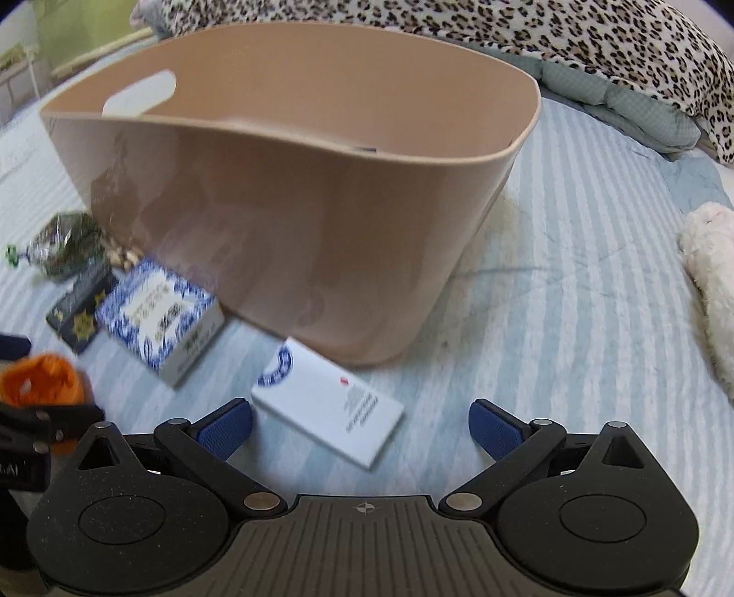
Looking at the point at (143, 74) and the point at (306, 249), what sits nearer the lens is the point at (306, 249).
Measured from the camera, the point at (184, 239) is 12.3 cm away.
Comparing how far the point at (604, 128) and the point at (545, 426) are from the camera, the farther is the point at (604, 128).
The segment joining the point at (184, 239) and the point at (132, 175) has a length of 3.5 cm.
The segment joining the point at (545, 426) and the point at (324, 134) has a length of 27.7 cm.
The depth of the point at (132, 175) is 10.0 cm.
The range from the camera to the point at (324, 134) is 26.5 cm.
